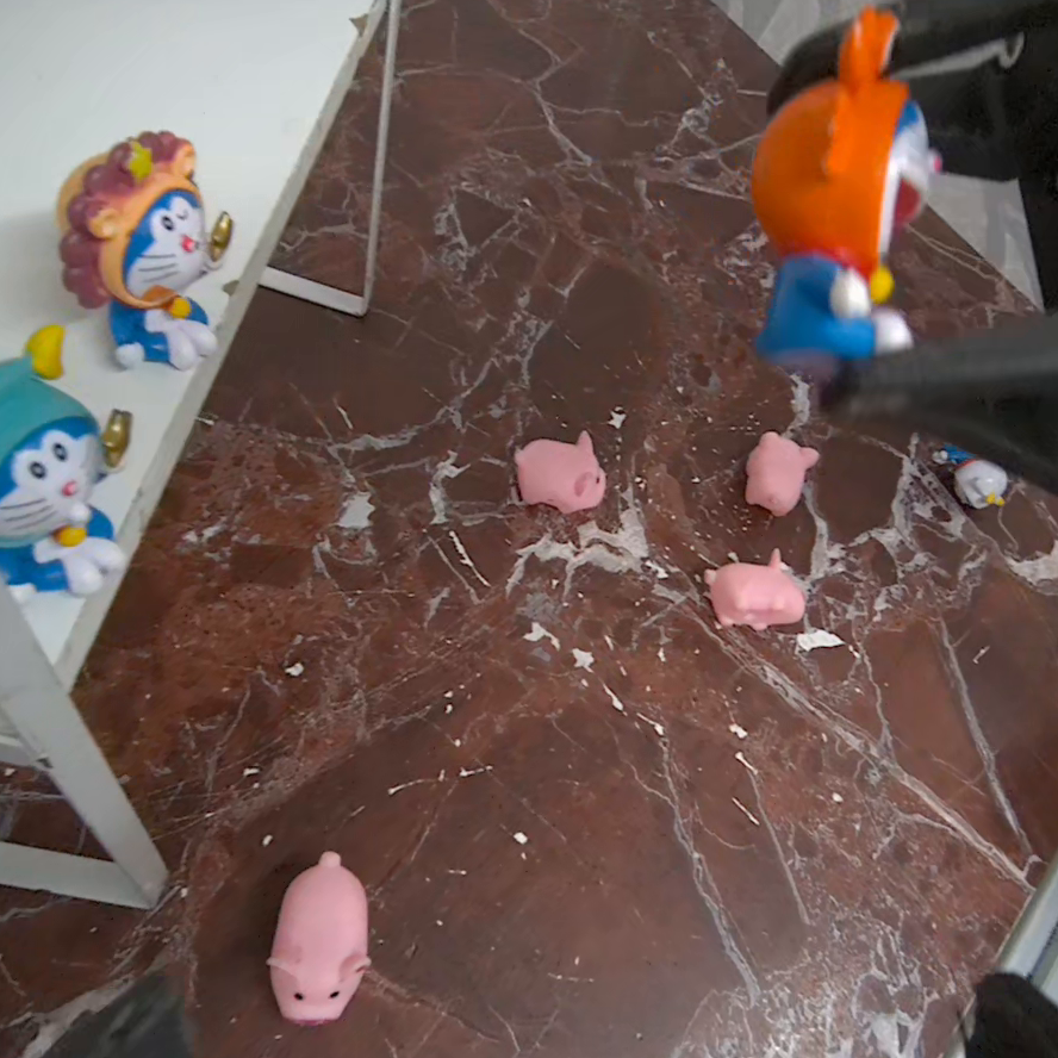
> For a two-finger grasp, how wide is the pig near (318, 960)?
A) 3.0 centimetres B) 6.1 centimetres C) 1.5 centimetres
A
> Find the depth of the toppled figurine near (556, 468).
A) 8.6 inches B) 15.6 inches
B
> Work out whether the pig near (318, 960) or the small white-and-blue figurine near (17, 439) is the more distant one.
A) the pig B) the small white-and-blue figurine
A
